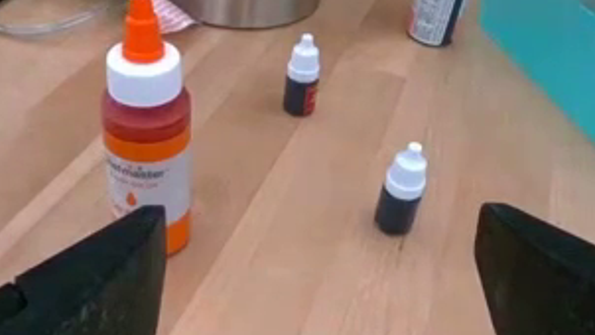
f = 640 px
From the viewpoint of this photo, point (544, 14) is 0.41 m away.
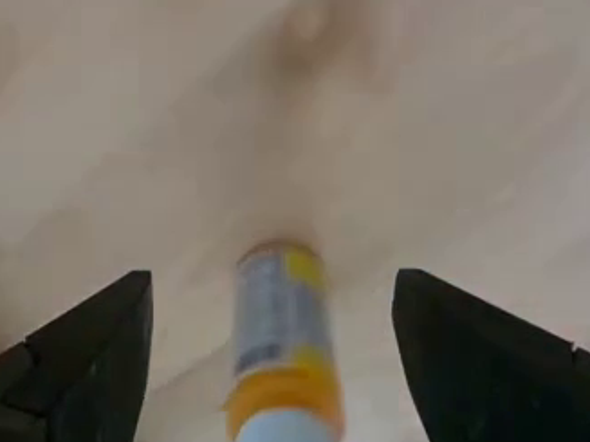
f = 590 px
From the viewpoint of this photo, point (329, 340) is 0.20 m away.
